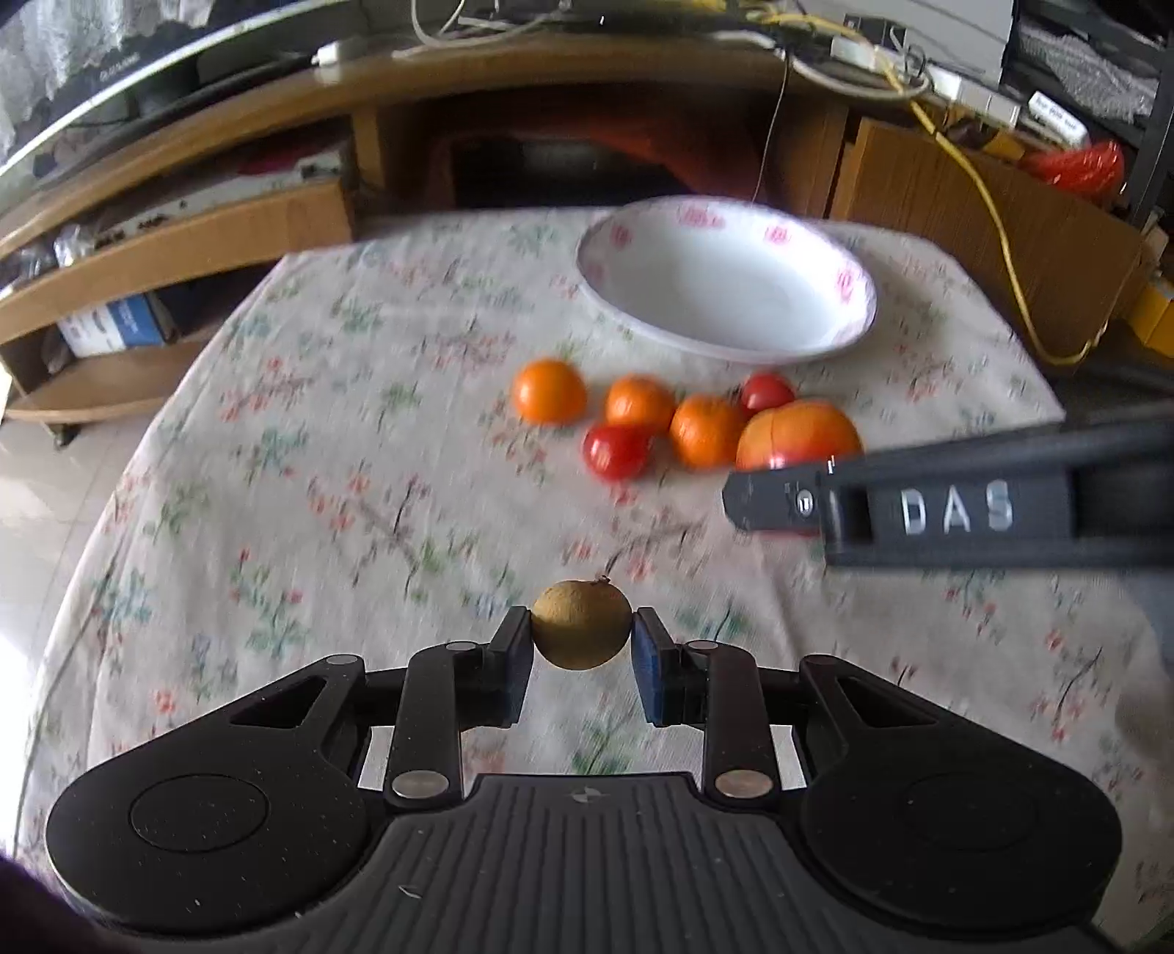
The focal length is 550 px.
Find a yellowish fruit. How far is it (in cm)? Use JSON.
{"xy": [580, 621], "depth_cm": 13.8}
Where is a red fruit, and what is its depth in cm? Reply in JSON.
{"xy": [617, 452], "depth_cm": 22.8}
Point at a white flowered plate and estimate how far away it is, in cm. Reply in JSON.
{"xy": [723, 279], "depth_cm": 32.8}
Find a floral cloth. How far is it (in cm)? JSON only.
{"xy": [340, 481], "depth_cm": 23.5}
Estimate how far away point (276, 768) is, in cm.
5.8
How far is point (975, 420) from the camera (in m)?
0.260
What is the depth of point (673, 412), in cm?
24.5
